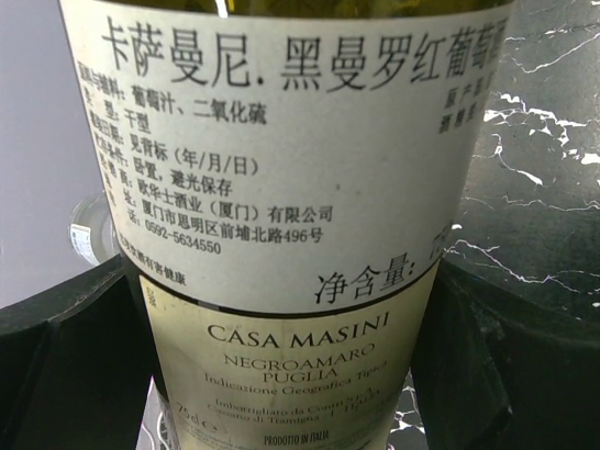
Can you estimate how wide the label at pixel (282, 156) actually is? 0.060 meters
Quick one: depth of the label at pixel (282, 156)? 0.055 meters
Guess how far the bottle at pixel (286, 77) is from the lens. 0.049 meters
